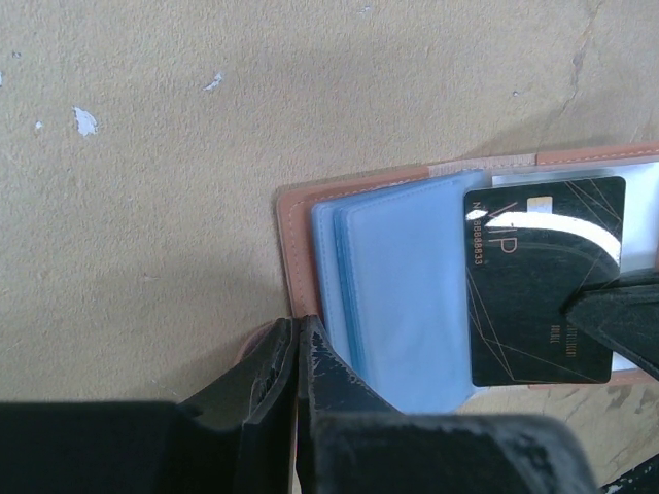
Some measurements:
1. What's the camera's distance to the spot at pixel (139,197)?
~12.6 cm.
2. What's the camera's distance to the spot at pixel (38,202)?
~11.6 cm.
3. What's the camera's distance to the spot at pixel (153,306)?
~13.3 cm.
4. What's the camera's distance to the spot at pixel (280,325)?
~12.8 cm.
